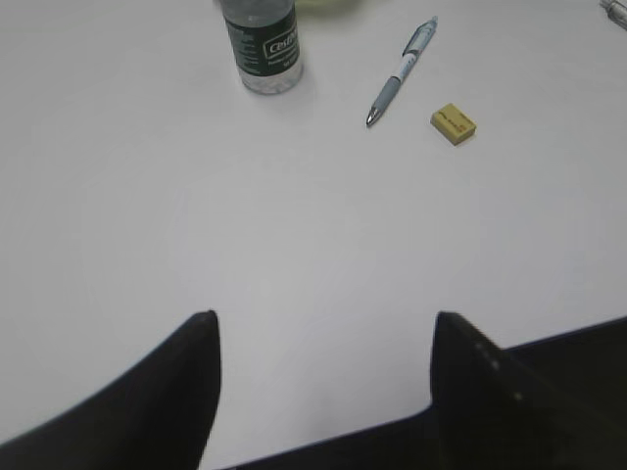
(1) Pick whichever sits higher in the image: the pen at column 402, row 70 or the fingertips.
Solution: the pen at column 402, row 70
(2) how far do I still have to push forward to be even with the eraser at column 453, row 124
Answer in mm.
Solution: 303
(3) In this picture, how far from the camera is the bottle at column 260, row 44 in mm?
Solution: 386
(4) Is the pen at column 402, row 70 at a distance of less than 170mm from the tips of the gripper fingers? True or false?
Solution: false
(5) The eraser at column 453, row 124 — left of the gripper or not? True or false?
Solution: false
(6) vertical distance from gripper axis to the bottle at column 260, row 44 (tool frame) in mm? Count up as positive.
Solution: 66
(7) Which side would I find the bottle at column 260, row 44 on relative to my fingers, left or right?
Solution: left
